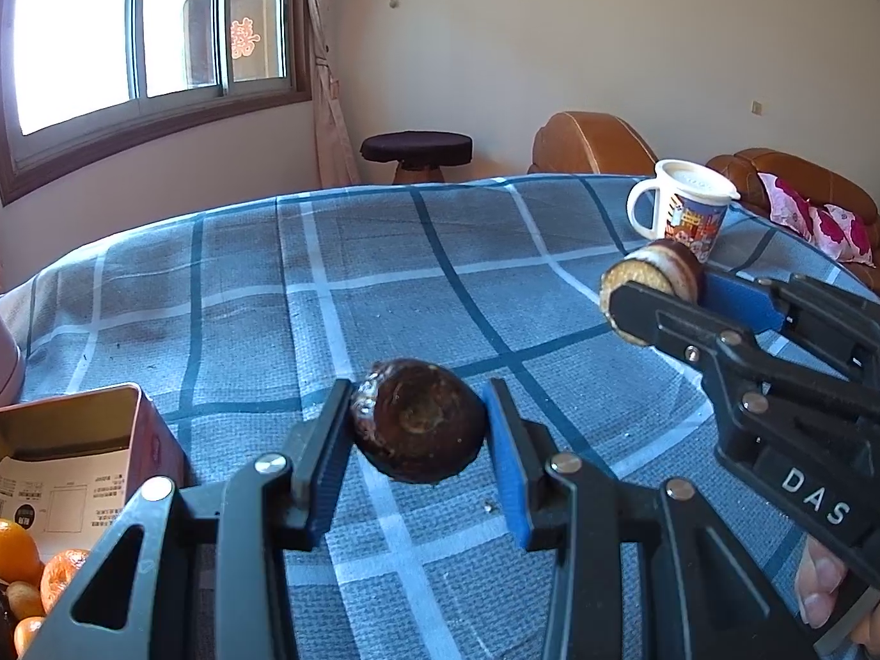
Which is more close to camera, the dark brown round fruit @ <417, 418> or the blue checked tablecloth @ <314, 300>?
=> the dark brown round fruit
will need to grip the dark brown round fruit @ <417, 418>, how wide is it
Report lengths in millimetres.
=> 37 mm
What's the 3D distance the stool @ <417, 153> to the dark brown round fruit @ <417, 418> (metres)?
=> 1.934 m
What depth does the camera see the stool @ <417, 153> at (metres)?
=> 1.892 m
